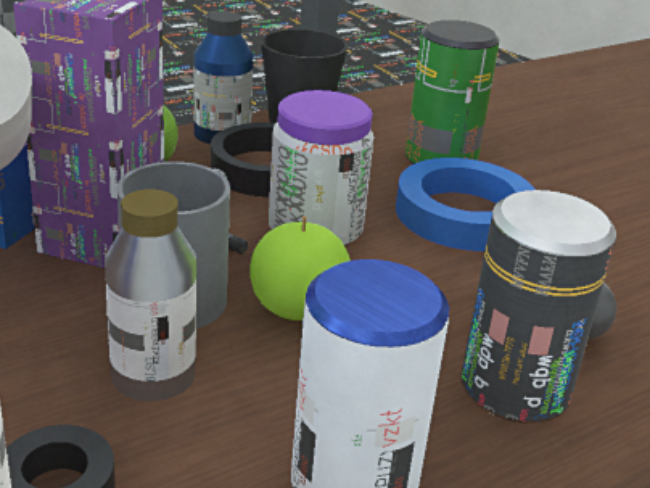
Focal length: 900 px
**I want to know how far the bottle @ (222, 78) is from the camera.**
30.6 inches

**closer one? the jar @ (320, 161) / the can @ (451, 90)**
the jar

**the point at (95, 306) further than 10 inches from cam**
yes

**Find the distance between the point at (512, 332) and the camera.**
19.5 inches

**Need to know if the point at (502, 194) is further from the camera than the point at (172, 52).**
no

